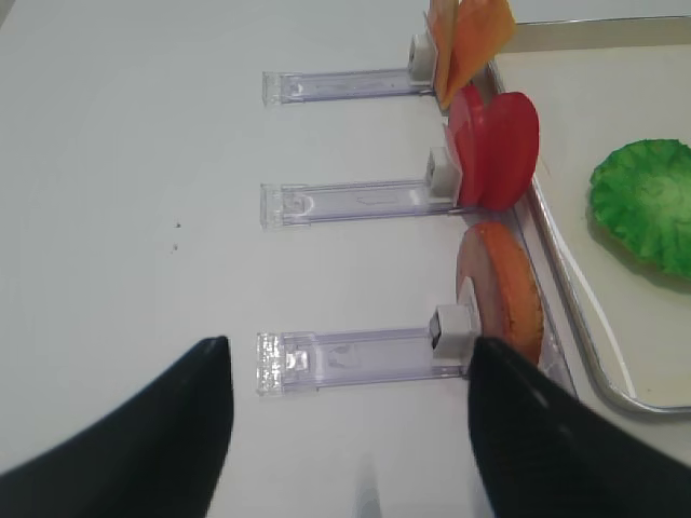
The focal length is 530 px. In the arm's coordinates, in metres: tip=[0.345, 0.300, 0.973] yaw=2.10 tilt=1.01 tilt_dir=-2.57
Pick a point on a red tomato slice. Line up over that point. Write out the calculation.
Red tomato slice: pixel (512, 121)
Going straight down, the gripper lands at: (367, 512)
Error right in the image ≈ 0.103 m
Error up in the image ≈ 0.217 m
Image right, in the arm's axes = (cos(yaw), sin(yaw)) = (cos(2.10), sin(2.10)) = (-0.505, 0.863)
Image up, in the arm's axes = (-sin(yaw), cos(yaw)) = (-0.863, -0.505)
Move = error right * image right + error up * image up = 0.103 * (-0.505, 0.863) + 0.217 * (-0.863, -0.505) = (-0.239, -0.021) m
Target = tip + move = (0.345, 0.300) + (-0.239, -0.021) = (0.106, 0.279) m
Distance to move = sqrt((-0.239)^2 + (-0.021)^2) = 0.240 m
Already lined up (within 0.02 m)? 0.240 >= 0.02, so no
